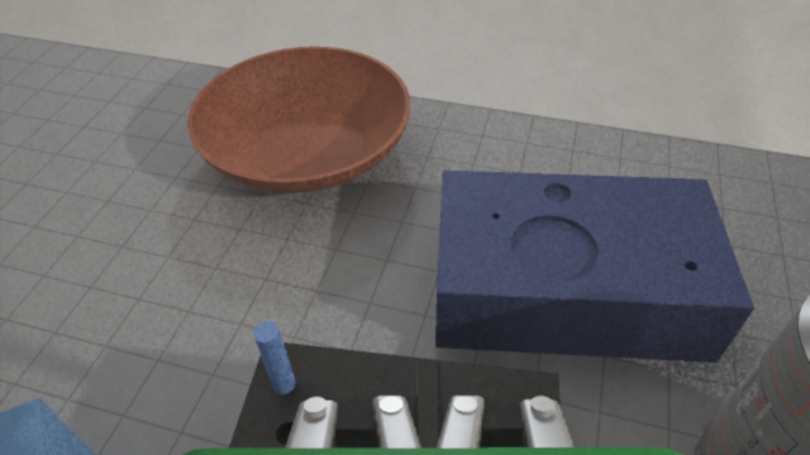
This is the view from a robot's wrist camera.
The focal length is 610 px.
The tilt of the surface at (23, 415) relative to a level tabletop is 0 deg.
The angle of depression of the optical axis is 48 deg.
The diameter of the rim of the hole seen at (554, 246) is 5 centimetres.
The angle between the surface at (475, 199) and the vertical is 90 deg.
